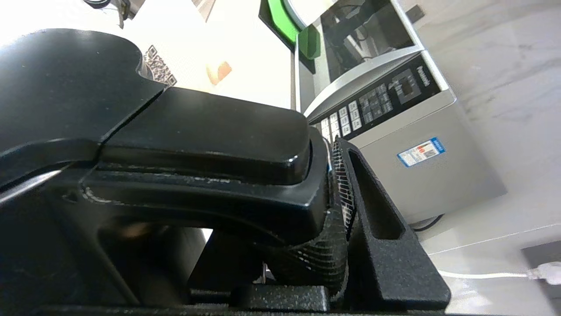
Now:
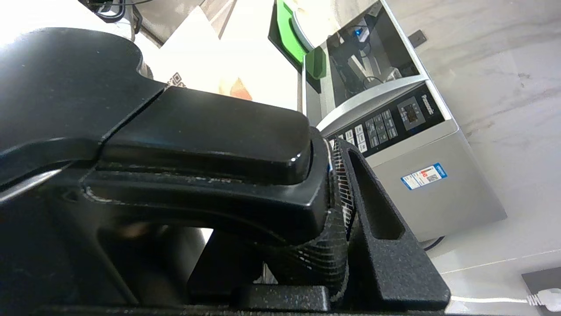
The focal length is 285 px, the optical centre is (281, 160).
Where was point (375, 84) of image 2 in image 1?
[369, 59]
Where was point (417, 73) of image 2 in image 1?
[412, 44]
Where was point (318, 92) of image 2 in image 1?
[312, 72]
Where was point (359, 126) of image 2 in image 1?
[353, 103]
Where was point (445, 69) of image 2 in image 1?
[443, 44]
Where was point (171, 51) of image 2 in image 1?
[146, 23]
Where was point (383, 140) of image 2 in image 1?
[377, 115]
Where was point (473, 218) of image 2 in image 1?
[472, 195]
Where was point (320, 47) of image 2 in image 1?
[313, 25]
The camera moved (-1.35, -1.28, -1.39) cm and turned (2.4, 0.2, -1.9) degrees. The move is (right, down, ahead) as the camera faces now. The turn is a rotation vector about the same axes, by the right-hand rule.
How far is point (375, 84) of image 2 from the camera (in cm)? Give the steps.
In image 1: (369, 59)
Lens distortion: small
Corrected for the turn = (369, 59) rotated by (-2.4, -0.2, 1.9) degrees = (370, 75)
Parallax in y = 75 - 84 = -9 px, too small to triangulate
Estimated depth ≈ 52.5 cm
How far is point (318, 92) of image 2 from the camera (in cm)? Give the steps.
In image 1: (312, 72)
Lens distortion: small
Corrected for the turn = (312, 72) rotated by (-2.4, -0.2, 1.9) degrees = (313, 86)
Parallax in y = 86 - 92 = -6 px, too small to triangulate
Estimated depth ≈ 68.2 cm
